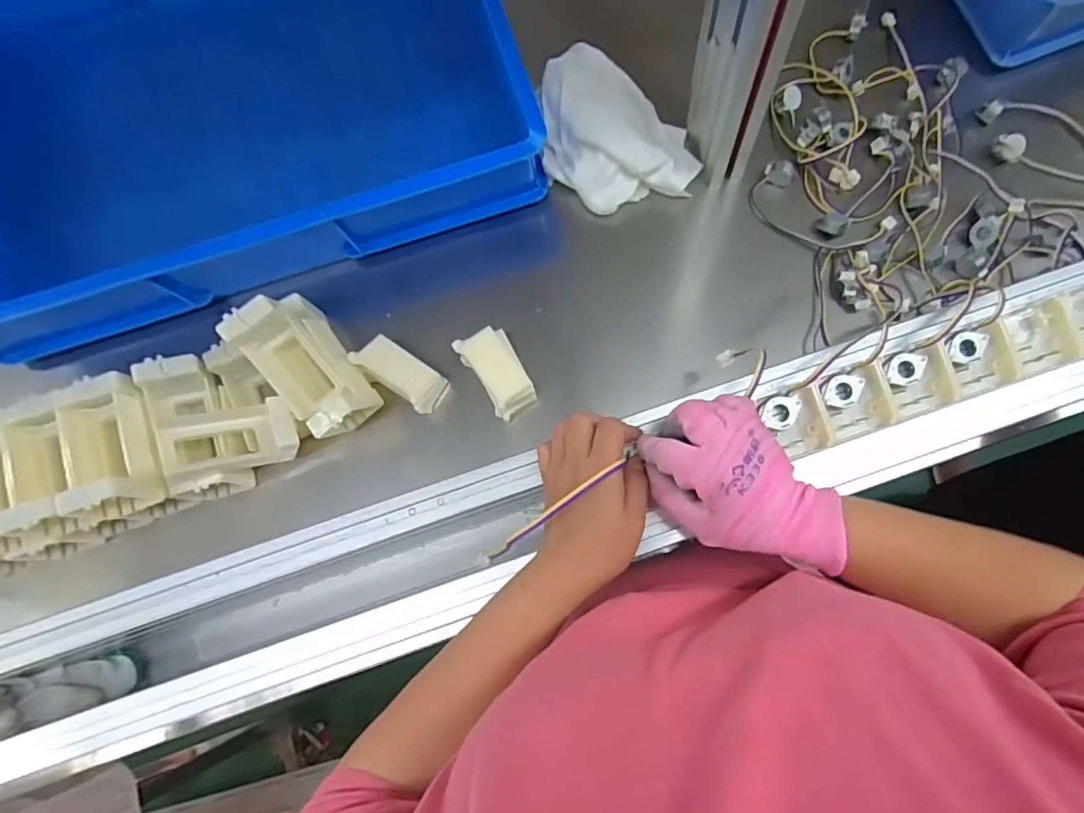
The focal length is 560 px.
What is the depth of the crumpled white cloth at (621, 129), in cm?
57.8
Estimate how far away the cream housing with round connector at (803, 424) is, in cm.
41.9
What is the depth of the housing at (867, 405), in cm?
42.1
